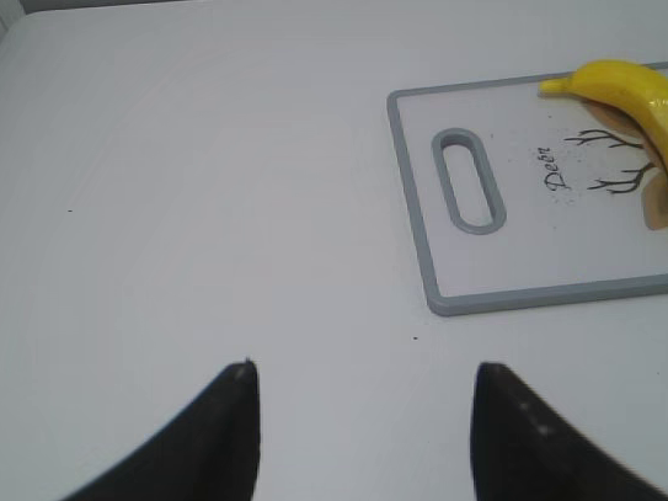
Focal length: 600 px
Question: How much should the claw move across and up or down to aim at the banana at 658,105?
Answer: Slide 225 mm to the right and 13 mm up.

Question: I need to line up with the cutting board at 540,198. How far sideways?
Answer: 134 mm to the right to line up with the cutting board at 540,198.

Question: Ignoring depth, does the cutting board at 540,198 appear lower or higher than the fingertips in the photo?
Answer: In the photo, the cutting board at 540,198 appears higher than the fingertips.

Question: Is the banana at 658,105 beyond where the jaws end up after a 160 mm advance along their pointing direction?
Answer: Yes

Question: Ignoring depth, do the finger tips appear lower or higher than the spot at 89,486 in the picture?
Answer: The finger tips are higher in the picture.

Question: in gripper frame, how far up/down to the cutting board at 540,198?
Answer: For the arm to point straight at the cutting board at 540,198, its up/down shift in the gripper frame is 50 mm down.

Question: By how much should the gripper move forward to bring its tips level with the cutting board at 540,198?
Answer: 330 mm along the approach axis.

